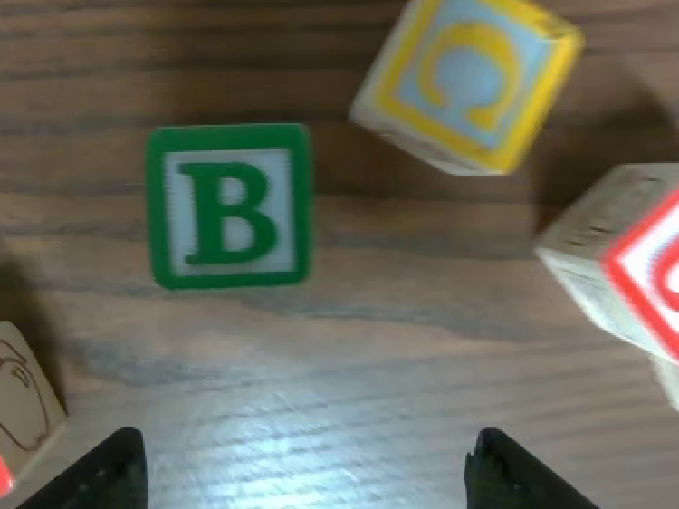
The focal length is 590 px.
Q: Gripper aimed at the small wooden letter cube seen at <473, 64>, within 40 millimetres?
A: No.
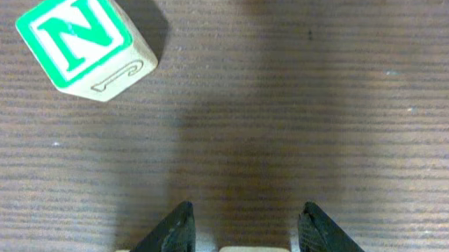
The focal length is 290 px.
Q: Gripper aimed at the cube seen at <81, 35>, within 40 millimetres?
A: No.
